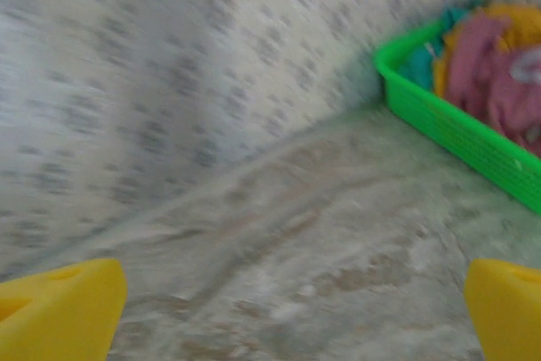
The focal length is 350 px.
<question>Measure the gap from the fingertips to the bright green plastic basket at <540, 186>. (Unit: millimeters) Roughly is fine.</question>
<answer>425 mm.</answer>
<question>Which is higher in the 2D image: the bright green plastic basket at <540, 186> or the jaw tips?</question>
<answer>The bright green plastic basket at <540, 186>.</answer>
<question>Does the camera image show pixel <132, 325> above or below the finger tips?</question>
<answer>Below.</answer>
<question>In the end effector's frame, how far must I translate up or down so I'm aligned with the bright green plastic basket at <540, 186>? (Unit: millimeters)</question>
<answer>142 mm down.</answer>
